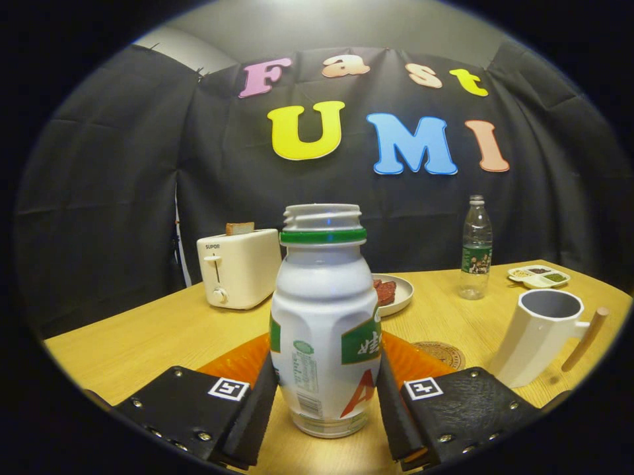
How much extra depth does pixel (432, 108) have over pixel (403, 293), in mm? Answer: Looks like 292 millimetres.
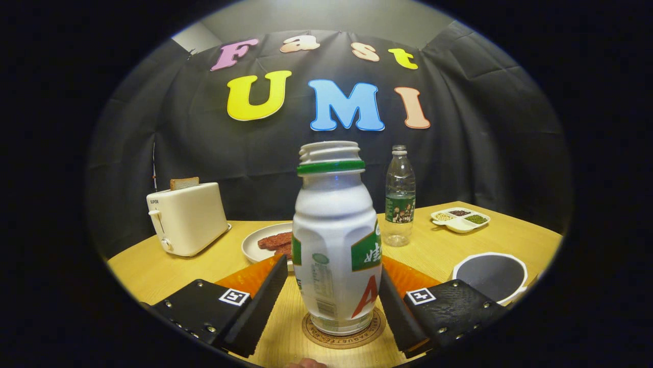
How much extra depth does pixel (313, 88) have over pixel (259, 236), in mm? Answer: Looks like 303 millimetres.
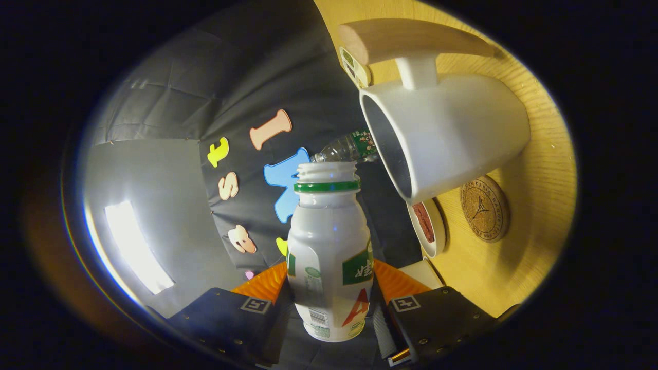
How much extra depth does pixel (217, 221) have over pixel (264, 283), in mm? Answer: Looks like 941 millimetres.
